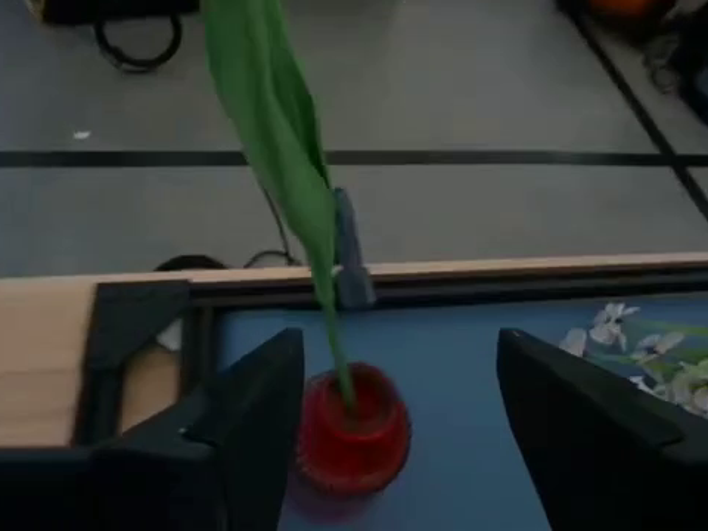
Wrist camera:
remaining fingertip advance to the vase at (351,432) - 7 centimeters
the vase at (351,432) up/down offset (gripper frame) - down: 8 centimeters
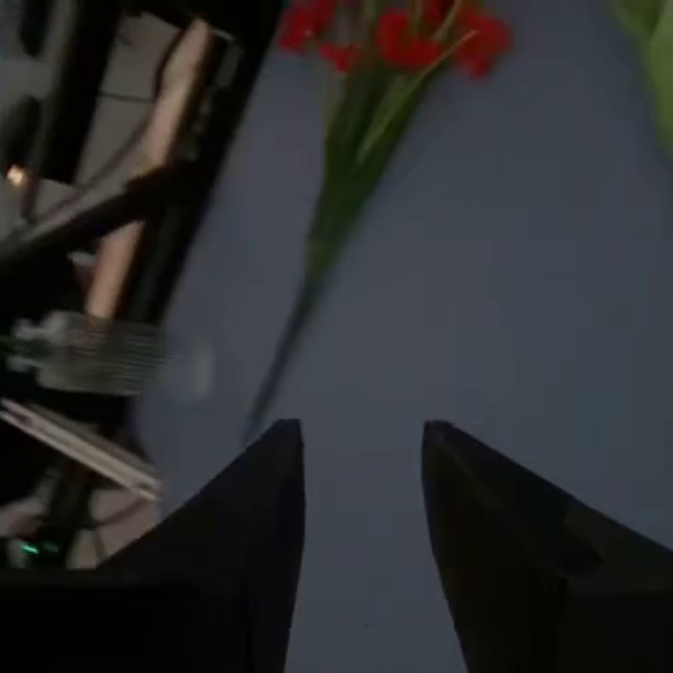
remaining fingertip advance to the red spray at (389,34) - 25 centimeters
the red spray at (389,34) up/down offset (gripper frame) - up: 9 centimeters
